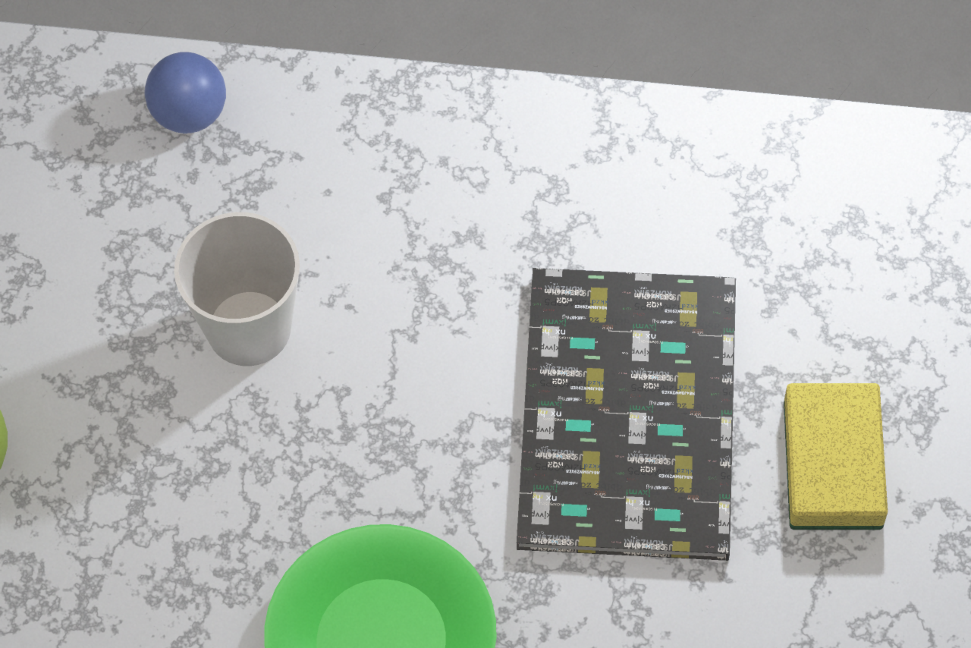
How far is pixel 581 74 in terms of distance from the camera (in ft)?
9.656

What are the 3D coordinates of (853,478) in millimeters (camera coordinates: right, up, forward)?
(240, -100, 1831)

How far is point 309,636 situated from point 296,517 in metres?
0.087

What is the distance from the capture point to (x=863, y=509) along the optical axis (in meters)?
1.821

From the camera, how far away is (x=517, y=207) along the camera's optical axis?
1.956 metres

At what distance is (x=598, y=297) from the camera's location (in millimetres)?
1910

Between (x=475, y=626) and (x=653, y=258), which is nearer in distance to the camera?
(x=475, y=626)

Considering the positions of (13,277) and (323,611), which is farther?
(13,277)

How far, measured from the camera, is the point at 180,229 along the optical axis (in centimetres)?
195.2

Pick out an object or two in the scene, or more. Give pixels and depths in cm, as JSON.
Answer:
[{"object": "sponge", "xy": [835, 456], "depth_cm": 183.9}, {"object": "book", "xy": [628, 415], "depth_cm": 187.0}]

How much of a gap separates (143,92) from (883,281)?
538mm

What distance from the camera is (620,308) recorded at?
1.906 meters

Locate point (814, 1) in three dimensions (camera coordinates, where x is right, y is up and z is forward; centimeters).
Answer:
(34.8, 34.2, 298.0)

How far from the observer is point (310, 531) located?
6.066ft

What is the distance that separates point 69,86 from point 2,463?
0.307 metres

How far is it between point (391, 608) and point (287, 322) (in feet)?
0.671

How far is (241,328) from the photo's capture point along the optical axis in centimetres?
182.9
